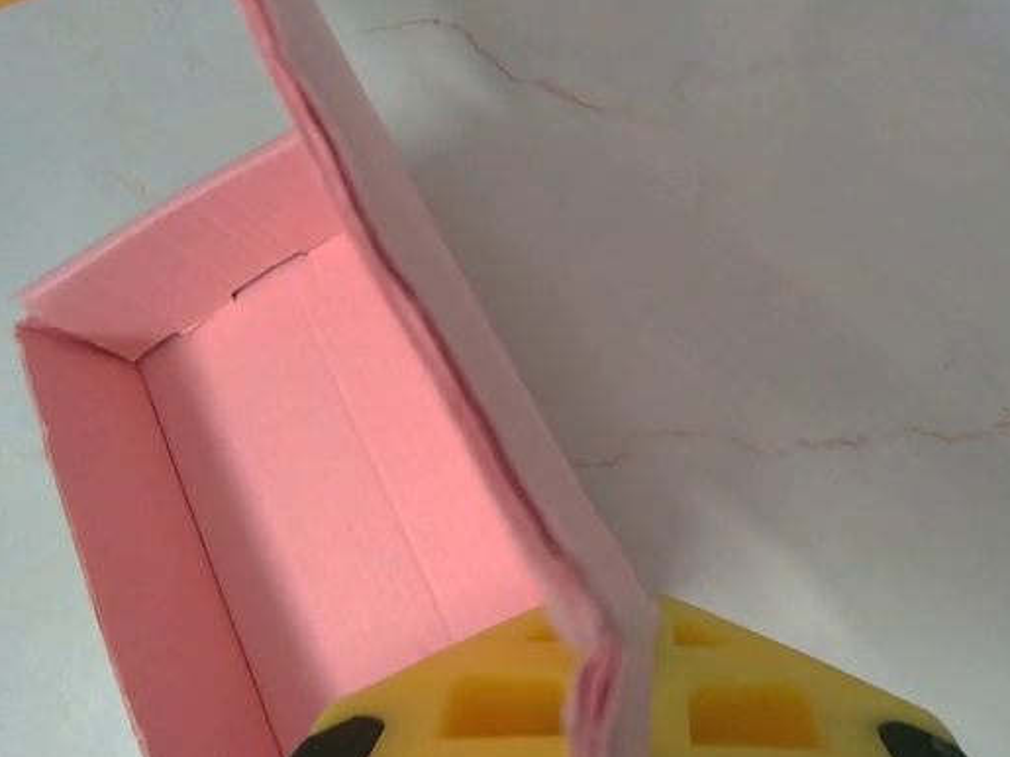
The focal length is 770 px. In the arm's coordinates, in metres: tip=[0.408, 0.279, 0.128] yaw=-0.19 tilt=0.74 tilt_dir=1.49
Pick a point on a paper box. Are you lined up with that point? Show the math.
Paper box: at (318, 485)
Going straight down, the gripper lands at: (667, 601)
Error right in the picture ≈ -0.096 m
Error up in the picture ≈ 0.029 m
Picture right, in the arm's axes = (cos(yaw), sin(yaw)) = (cos(-0.19), sin(-0.19)) = (0.982, -0.189)
Picture up, in the arm's axes = (-sin(yaw), cos(yaw)) = (0.189, 0.982)
Move = error right × picture right + error up × picture up = -0.096 × (0.982, -0.189) + 0.029 × (0.189, 0.982) = (-0.089, 0.047) m
Target = tip + move = (0.408, 0.279) + (-0.089, 0.047) = (0.319, 0.326) m
Length of the move = √((-0.089)² + 0.047²) = 0.101 m
Lined up (within 0.02 m)? 0.101 ≥ 0.02, so no
